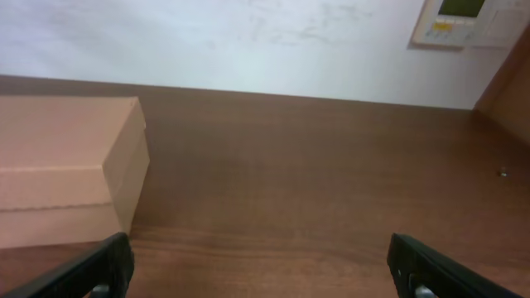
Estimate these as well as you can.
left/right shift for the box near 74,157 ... Left by 0.16m.
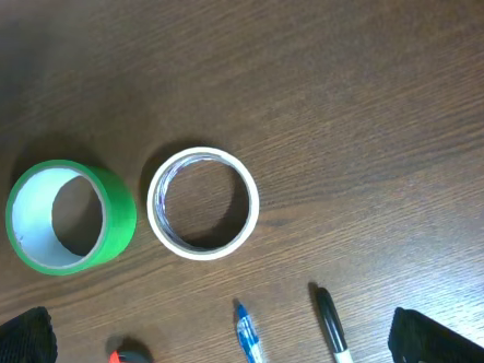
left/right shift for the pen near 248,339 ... Right by 0.02m.
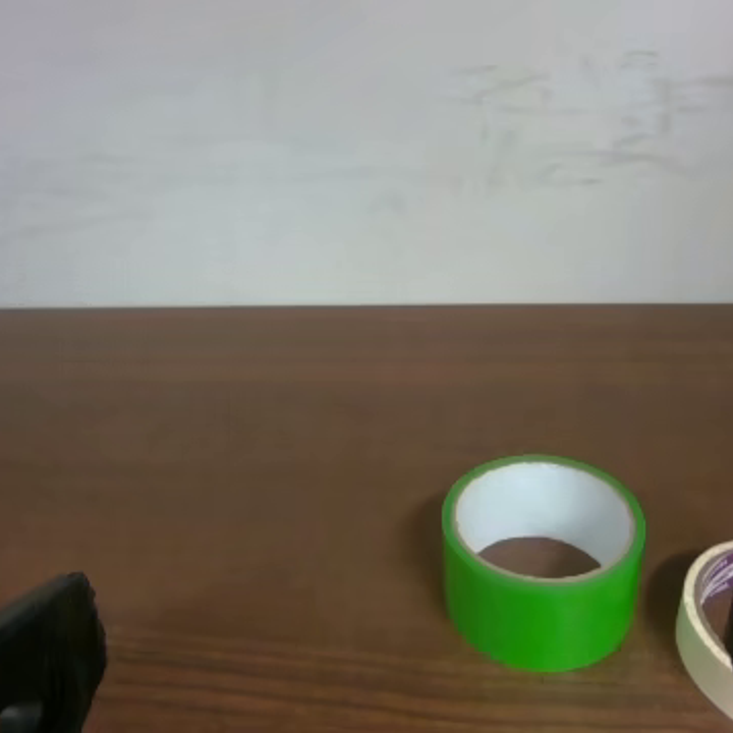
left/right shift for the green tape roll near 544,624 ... Right by 0.05m.
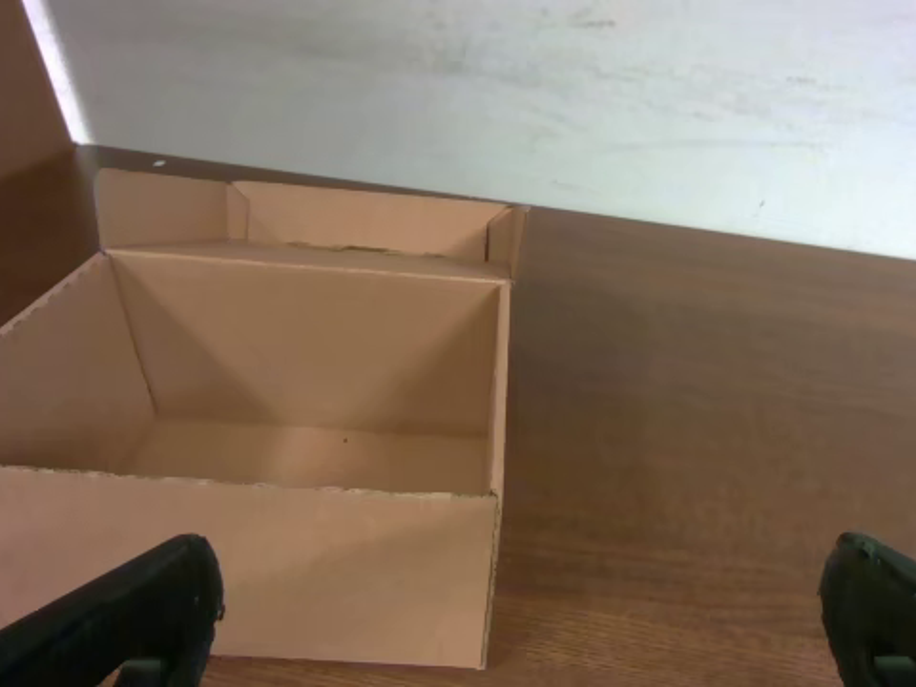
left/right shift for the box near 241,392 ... Left by 0.15m.
